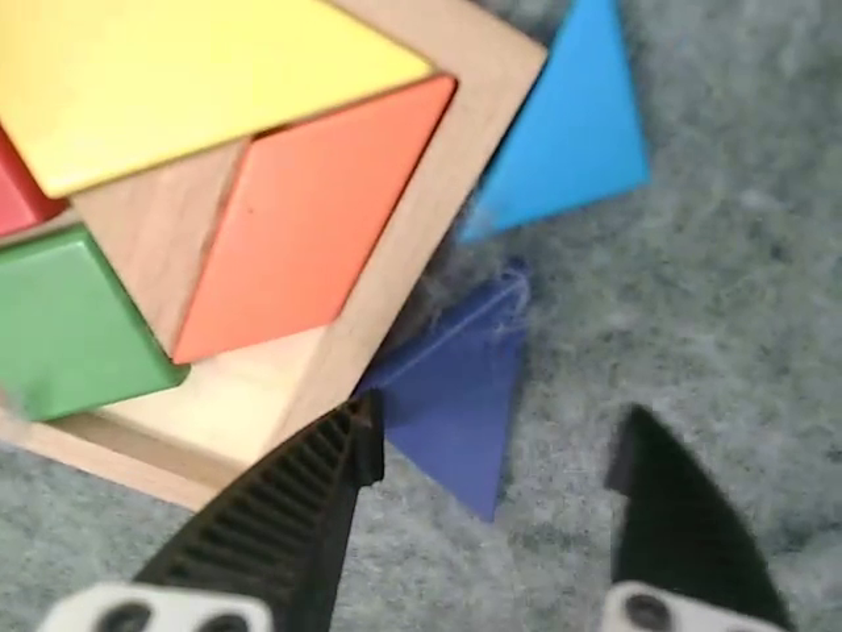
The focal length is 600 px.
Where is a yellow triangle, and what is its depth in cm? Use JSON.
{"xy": [119, 86], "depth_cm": 9.4}
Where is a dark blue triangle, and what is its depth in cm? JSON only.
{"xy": [445, 382], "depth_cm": 12.2}
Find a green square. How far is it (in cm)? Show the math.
Pixel: (80, 349)
Endpoints: (55, 233), (101, 404)
Size in pixels = √((101 - 55)² + (404 - 233)²) = 177 px
Actual size ≈ 3.6 cm
Distance from the camera = focal length · actual size / size in pixels = 600 · 3.6 / 177 = 12.2 cm
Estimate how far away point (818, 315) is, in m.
0.119
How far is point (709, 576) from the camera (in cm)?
7.9
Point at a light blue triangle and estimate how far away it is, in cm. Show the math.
Pixel: (571, 152)
Endpoints: (521, 111), (648, 176)
Size in pixels = √((648 - 521)² + (176 - 111)²) = 143 px
Actual size ≈ 2.4 cm
Distance from the camera = focal length · actual size / size in pixels = 600 · 2.4 / 143 = 10.1 cm
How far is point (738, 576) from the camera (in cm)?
7.9
